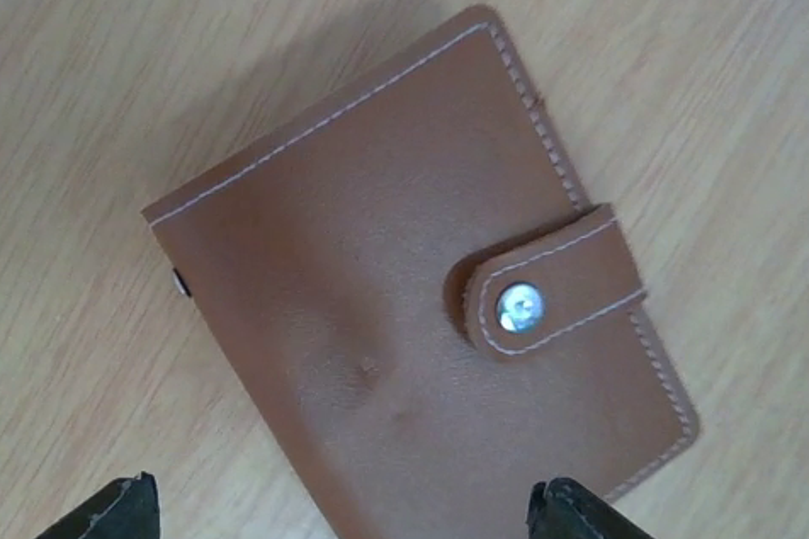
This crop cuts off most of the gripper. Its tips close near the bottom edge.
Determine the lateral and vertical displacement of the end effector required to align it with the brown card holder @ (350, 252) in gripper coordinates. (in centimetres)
right: 0.1; up: 2.1
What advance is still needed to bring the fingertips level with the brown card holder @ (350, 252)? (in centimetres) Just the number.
4.4
